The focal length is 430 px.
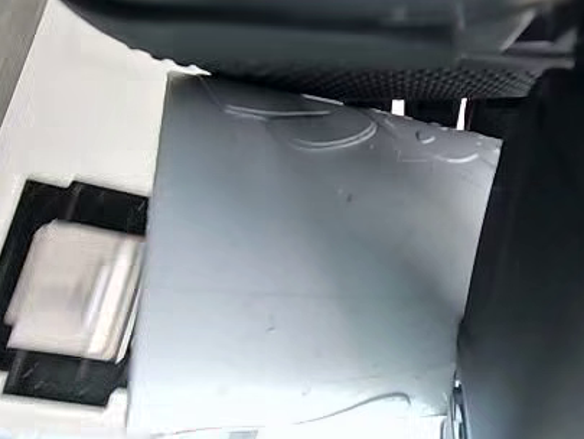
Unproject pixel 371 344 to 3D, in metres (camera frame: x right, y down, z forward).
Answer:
(0.014, 0.022, 0.074)

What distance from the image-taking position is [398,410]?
7.5 centimetres

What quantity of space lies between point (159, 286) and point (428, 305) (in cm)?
4.6

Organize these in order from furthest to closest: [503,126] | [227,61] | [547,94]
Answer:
[503,126]
[227,61]
[547,94]

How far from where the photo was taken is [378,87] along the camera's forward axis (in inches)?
3.11

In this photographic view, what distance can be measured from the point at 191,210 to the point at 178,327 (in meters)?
0.019

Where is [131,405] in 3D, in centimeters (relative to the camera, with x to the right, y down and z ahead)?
(-2.5, 3.0, 7.6)

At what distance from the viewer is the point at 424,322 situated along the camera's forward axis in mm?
75

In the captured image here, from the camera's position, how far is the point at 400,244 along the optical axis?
0.249 ft

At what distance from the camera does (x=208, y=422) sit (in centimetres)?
7.7

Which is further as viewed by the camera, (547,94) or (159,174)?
(159,174)

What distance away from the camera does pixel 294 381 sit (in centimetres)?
7.4

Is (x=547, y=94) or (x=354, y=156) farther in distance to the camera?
(x=354, y=156)

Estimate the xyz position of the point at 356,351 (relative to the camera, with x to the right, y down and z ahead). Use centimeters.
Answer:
(1.1, 2.3, 7.4)

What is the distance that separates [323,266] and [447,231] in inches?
0.97

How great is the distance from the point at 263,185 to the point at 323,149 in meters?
0.013

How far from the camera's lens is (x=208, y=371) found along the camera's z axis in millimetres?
74

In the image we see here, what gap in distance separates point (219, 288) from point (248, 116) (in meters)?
0.031

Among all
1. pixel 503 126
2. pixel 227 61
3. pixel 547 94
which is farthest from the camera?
pixel 503 126

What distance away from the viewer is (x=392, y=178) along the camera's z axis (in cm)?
7.9

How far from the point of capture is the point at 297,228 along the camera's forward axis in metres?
0.075
